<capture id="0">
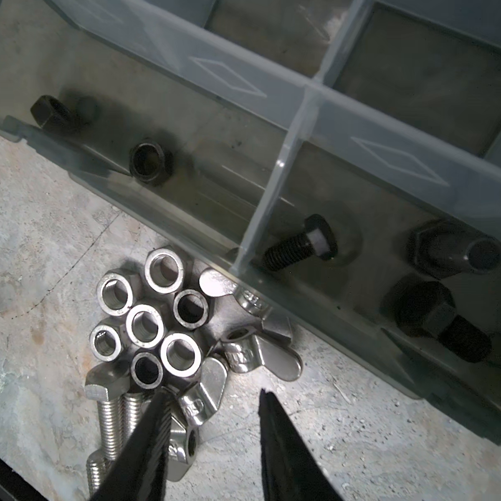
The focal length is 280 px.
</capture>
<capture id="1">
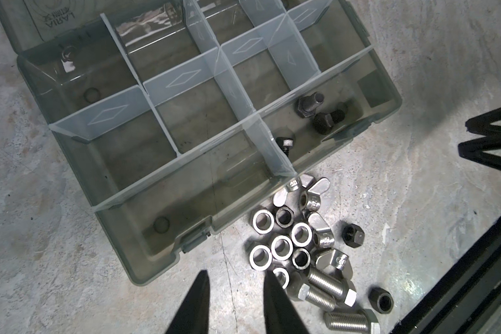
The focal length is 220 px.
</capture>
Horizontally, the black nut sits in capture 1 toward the right.
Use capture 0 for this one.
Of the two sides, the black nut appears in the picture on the left.
